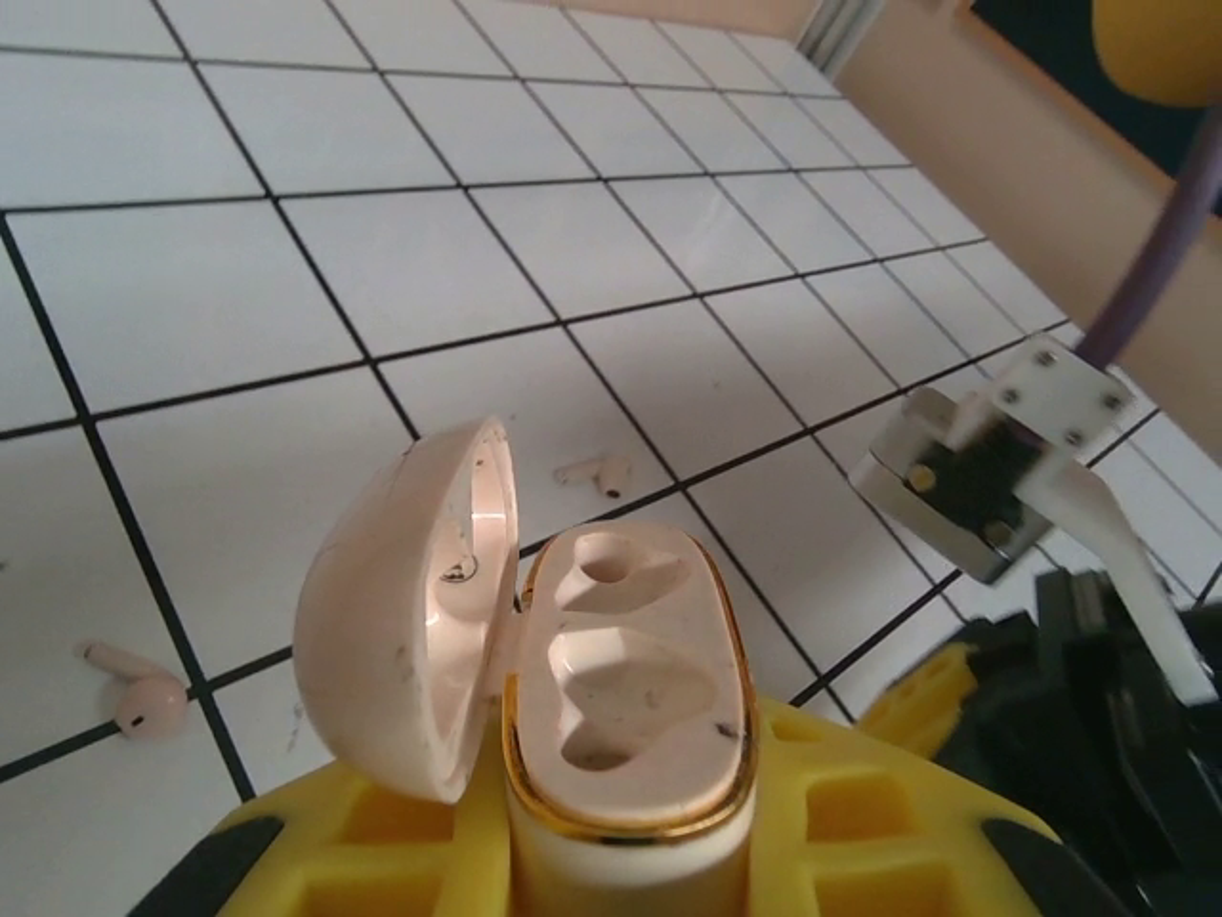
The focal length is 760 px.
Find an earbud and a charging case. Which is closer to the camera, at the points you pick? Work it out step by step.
Earbud: pixel (149, 711), depth ≈ 20.1 cm
Charging case: pixel (617, 677), depth ≈ 7.5 cm
Comparison: 7.5 < 20.1
Closer to the camera: charging case
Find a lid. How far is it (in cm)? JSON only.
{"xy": [405, 606], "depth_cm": 5.7}
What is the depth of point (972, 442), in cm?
15.3
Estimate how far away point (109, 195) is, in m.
0.30
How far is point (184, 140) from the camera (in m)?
0.33
